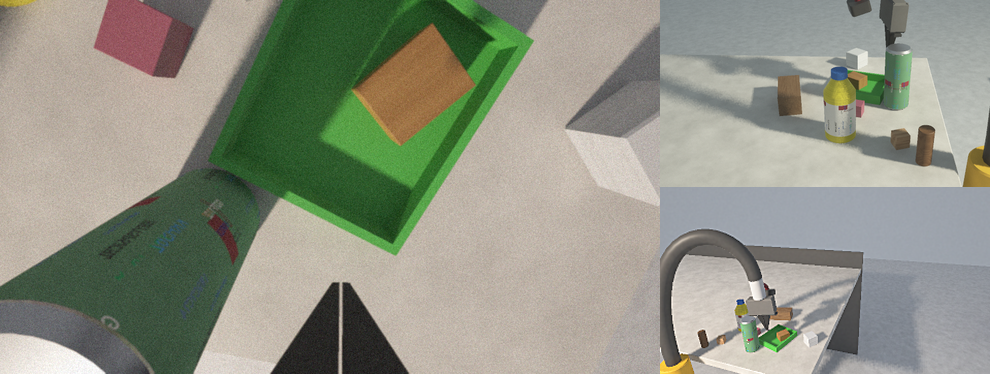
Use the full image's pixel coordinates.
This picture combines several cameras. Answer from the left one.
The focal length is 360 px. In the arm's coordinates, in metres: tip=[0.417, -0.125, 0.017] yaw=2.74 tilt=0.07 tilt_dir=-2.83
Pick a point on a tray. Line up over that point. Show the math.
Tray: pixel (331, 131)
Where the gripper would land: (334, 220)
Gap right in the picture ≈ -0.001 m
Gap up in the picture ≈ 0.042 m
Picture right, in the arm's axes = (cos(yaw), sin(yaw)) = (cos(2.74), sin(2.74)) = (-0.920, 0.391)
Picture up, in the arm's axes = (-sin(yaw), cos(yaw)) = (-0.391, -0.920)
Move = gap right * picture right + gap up * picture up = -0.001 * (-0.920, 0.391) + 0.042 * (-0.391, -0.920) = (-0.016, -0.039) m
Target = tip + move = (0.417, -0.125) + (-0.016, -0.039) = (0.401, -0.164) m
Distance to move = sqrt((-0.016)^2 + (-0.039)^2) = 0.042 m
Already lined up (within 0.02 m)? 0.042 >= 0.02, so no
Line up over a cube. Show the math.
Cube: pixel (624, 141)
Where the gripper would land: (334, 220)
Gap right in the picture ≈ 0.126 m
Gap up in the picture ≈ 0.041 m
Picture right, in the arm's axes = (cos(yaw), sin(yaw)) = (cos(2.74), sin(2.74)) = (-0.920, 0.391)
Picture up, in the arm's axes = (-sin(yaw), cos(yaw)) = (-0.391, -0.920)
Move = gap right * picture right + gap up * picture up = 0.126 * (-0.920, 0.391) + 0.041 * (-0.391, -0.920) = (-0.132, 0.012) m
Target = tip + move = (0.417, -0.125) + (-0.132, 0.012) = (0.285, -0.113) m
Distance to move = sqrt((-0.132)^2 + 0.012^2) = 0.133 m
Already lined up (within 0.02 m)? 0.133 >= 0.02, so no
